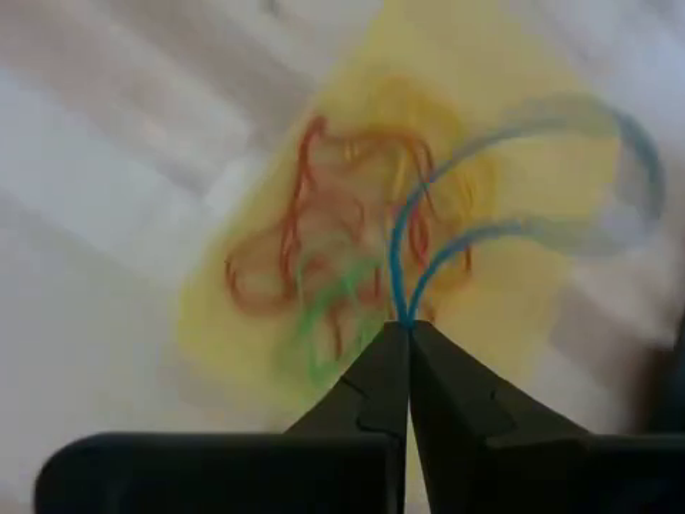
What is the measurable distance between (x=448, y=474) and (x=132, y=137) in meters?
0.195

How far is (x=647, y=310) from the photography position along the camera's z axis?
11.89 inches

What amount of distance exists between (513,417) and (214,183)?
0.185m

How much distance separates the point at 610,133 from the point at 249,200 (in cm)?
24.9

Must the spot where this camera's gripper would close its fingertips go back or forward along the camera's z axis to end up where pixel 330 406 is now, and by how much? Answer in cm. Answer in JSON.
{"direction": "back", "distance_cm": 4.2}

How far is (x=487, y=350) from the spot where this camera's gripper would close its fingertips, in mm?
165

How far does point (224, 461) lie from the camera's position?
36 mm

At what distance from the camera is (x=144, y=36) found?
0.215m

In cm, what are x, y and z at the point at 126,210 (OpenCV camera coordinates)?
(-9.4, -2.0, 20.5)

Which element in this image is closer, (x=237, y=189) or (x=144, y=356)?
(x=144, y=356)

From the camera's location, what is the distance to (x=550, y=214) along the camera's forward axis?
0.926ft

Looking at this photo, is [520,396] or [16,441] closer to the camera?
[520,396]

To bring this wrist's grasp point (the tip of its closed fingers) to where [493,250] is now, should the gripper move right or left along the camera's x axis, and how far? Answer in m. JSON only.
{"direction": "right", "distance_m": 0.072}

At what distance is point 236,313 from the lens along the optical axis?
0.215 meters

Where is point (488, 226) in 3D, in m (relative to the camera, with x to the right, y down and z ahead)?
(0.085, -0.018, 0.266)

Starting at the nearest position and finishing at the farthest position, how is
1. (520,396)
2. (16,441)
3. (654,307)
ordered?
(520,396) → (16,441) → (654,307)

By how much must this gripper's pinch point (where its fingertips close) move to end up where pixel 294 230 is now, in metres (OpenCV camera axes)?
(-0.038, -0.032, 0.119)

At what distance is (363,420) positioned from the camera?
0.062 metres

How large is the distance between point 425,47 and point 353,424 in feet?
0.831

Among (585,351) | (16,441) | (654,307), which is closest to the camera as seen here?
(16,441)

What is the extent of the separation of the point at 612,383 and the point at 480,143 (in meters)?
0.173

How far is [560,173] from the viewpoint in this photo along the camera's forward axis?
0.947ft

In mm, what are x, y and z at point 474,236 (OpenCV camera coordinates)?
(75, -12, 261)

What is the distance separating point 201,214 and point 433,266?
121 mm

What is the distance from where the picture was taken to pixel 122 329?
7.84 inches

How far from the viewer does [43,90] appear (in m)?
0.199

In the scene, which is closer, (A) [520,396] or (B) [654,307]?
(A) [520,396]
